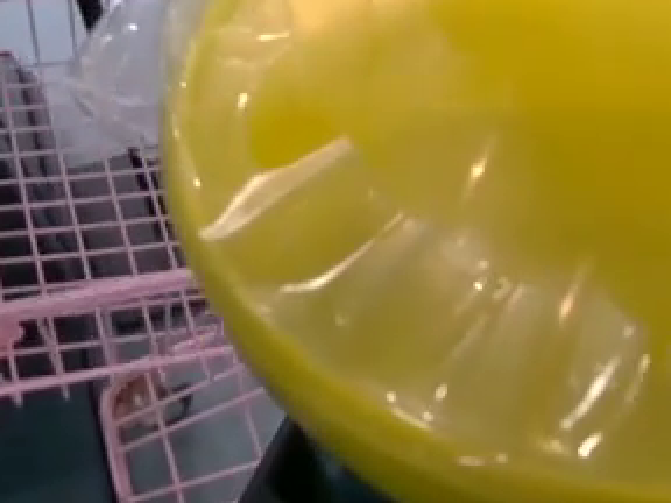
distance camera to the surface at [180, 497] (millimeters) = 964
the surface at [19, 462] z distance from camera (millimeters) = 948
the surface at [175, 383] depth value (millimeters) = 1063
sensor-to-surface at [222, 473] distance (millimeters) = 1002
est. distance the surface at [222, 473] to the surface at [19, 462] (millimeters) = 225
